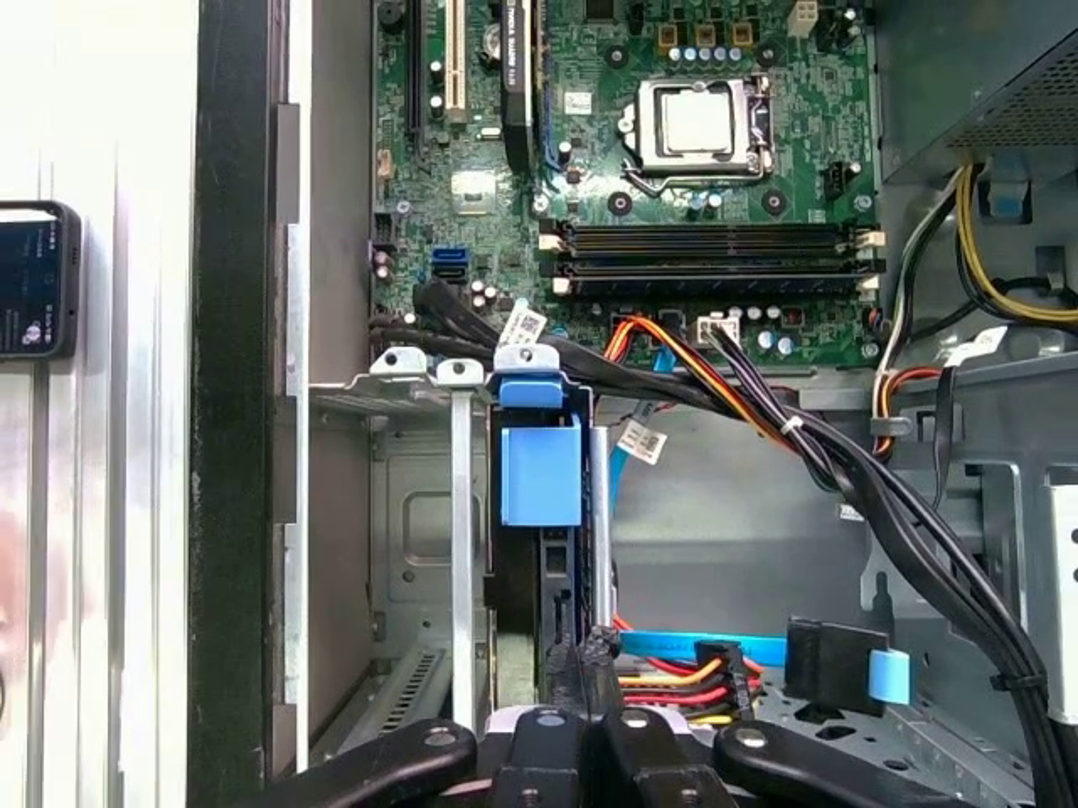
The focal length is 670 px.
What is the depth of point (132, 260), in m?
0.343
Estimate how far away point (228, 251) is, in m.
0.164
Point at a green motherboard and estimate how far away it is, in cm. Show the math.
Position in the image: (447, 189)
Edges: (376, 183), (875, 183)
Apparent span = 875 - 376 = 499 px
Actual span ≈ 24.6 cm
Depth = focal length × actual span / apparent span = 670 × 24.6 / 499 = 33.0 cm
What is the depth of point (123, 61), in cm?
34.7
